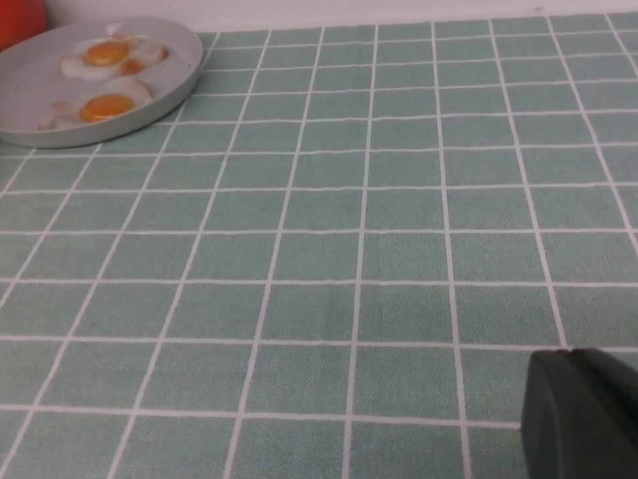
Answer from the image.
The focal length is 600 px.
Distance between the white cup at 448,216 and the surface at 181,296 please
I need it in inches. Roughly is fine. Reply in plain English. I don't see the white cup anywhere in the frame.
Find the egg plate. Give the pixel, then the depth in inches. 23,94, 20 in
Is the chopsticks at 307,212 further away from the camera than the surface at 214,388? I'd need a view that shows the chopsticks, and this one doesn't.
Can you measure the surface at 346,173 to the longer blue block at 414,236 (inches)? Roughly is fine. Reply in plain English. I don't see any longer blue block in this image.
